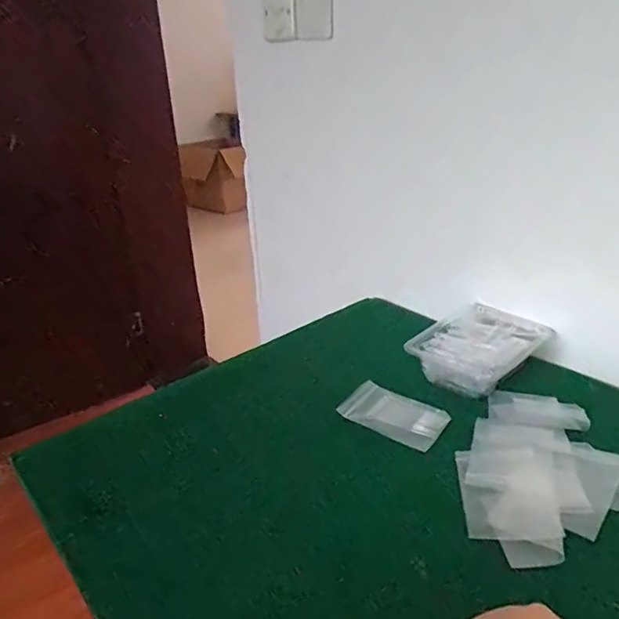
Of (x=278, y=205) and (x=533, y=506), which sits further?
(x=278, y=205)

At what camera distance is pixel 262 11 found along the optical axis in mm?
872

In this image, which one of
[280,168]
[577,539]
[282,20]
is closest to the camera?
[577,539]

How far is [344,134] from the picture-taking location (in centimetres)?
101.8

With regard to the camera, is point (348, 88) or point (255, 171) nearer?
point (348, 88)

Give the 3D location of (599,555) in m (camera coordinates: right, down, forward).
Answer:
(0.249, 0.211, 0.451)

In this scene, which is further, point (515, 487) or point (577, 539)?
point (515, 487)

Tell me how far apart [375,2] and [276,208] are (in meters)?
0.46

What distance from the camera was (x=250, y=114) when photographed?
39.09 inches

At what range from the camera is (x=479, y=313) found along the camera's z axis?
2.517ft

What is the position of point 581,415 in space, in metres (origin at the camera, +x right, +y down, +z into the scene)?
(0.316, 0.123, 0.610)

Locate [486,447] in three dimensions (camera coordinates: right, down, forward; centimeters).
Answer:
(19.4, 15.1, 57.6)

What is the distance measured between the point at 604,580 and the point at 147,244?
0.67 meters

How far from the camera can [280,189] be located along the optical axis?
1.11m

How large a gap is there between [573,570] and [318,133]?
82.9 centimetres

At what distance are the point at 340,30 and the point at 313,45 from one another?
0.207ft

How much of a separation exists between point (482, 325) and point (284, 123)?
0.55 meters

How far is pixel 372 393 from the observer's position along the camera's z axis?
67.1 cm

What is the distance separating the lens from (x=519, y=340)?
27.55 inches

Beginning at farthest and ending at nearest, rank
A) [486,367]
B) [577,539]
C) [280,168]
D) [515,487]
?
[280,168] → [486,367] → [515,487] → [577,539]

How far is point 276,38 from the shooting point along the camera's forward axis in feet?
2.95

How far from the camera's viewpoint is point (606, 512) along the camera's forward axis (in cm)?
49.0

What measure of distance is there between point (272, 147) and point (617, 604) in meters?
0.89
